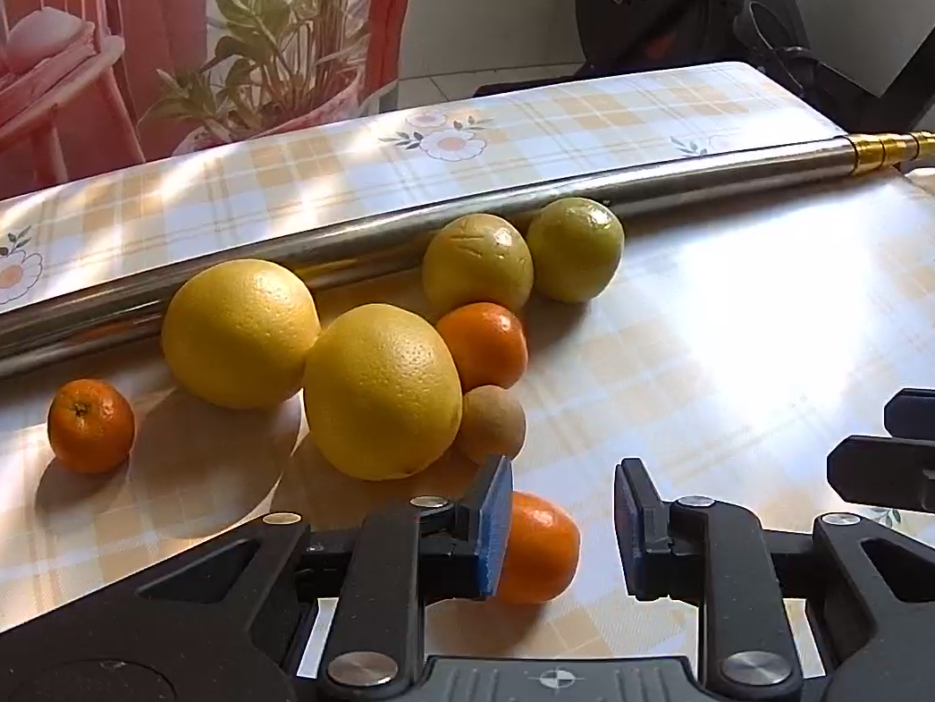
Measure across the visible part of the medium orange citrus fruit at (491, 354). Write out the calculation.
True span: about 3.4 cm
Endpoints: (469, 305), (507, 388)
Apparent span = sqrt((507 - 469)^2 + (388 - 305)^2) = 91 px
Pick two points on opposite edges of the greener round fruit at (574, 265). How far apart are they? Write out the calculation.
True span: about 4.6 cm
Endpoints: (574, 198), (574, 303)
Apparent span = 303 - 198 = 105 px
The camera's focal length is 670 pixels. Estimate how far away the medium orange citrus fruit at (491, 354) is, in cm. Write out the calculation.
Depth = focal length * true span / apparent span = 670 * 3.4 / 91 = 25.0 cm
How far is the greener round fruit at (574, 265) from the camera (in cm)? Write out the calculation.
Depth = focal length * true span / apparent span = 670 * 4.6 / 105 = 29.4 cm
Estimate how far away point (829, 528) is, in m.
0.089
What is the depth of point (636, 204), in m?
0.345
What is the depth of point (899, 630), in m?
0.062
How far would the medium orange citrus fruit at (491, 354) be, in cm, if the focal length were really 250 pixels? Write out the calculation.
Depth = focal length * true span / apparent span = 250 * 3.4 / 91 = 9.3 cm
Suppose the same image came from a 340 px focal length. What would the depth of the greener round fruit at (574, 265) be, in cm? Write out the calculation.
Depth = focal length * true span / apparent span = 340 * 4.6 / 105 = 14.9 cm
